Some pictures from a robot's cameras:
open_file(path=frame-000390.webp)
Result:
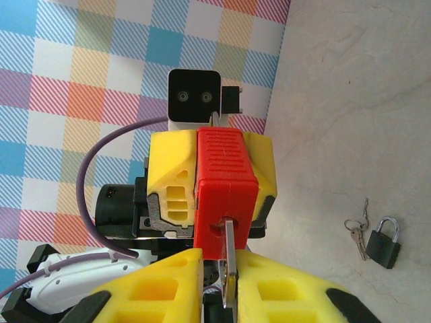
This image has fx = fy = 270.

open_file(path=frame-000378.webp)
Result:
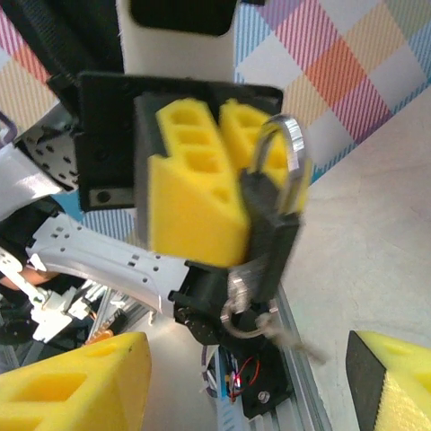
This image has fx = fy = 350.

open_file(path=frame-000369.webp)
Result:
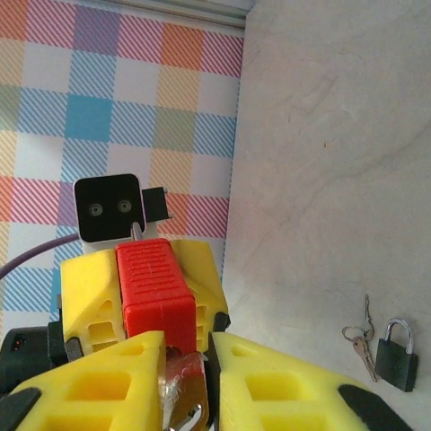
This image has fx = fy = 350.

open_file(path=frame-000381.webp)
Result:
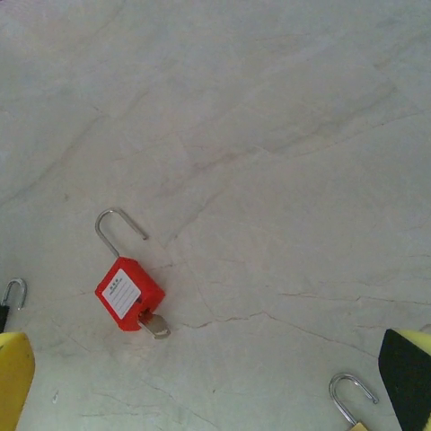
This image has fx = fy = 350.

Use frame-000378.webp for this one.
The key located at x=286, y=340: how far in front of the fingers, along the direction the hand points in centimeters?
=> 26.4 cm.
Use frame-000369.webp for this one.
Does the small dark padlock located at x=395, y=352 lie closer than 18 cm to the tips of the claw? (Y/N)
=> N
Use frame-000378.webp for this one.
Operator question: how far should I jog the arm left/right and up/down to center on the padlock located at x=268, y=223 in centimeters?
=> That's 0.5 cm right and 3.0 cm up.
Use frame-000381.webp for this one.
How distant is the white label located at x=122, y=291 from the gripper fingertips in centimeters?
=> My estimate: 19.1 cm.
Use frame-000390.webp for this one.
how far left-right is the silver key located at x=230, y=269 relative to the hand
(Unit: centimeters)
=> Should be 0.4 cm right.
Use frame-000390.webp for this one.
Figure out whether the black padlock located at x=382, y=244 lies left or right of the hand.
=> I'd say right.
